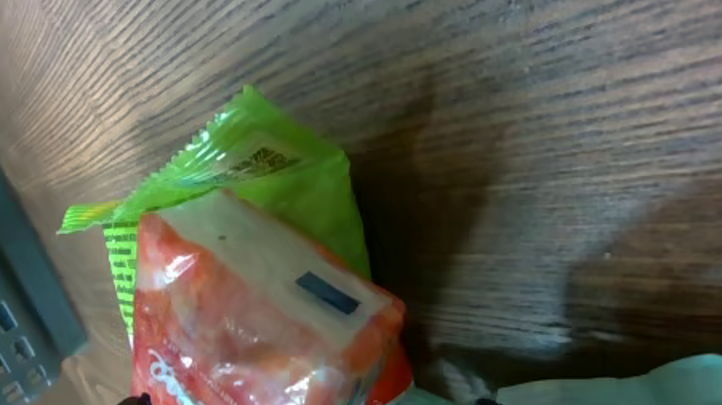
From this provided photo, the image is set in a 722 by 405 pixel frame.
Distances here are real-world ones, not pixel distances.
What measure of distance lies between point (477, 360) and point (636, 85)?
0.230ft

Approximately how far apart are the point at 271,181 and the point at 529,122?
5.0 cm

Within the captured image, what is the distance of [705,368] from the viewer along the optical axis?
7.8 centimetres

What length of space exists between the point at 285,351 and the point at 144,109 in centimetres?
13.1

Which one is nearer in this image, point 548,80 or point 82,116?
point 548,80

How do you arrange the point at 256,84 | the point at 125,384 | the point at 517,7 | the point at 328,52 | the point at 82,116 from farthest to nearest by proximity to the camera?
the point at 125,384
the point at 82,116
the point at 256,84
the point at 328,52
the point at 517,7

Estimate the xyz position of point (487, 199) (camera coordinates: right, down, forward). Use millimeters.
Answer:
(24, 0, 102)

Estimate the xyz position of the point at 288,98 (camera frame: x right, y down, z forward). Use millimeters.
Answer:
(-18, -25, 127)

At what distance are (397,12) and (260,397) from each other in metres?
0.073

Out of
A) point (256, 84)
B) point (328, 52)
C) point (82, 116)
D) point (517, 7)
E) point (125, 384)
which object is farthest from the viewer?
point (125, 384)

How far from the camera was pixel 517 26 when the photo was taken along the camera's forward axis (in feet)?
0.278

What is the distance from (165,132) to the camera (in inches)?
6.97

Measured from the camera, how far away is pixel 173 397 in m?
0.102

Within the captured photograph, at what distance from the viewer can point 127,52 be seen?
0.563 ft

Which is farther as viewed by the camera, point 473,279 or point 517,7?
point 473,279

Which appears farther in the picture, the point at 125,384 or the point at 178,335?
the point at 125,384

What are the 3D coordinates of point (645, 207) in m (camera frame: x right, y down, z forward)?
(0.043, 0.001, 0.083)

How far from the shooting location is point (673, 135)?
7.7cm

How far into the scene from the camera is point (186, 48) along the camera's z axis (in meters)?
0.147

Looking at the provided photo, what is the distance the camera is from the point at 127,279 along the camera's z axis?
0.590 ft

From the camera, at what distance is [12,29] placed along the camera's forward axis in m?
0.241

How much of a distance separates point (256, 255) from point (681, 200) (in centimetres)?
6.8

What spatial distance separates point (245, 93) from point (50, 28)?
165 millimetres
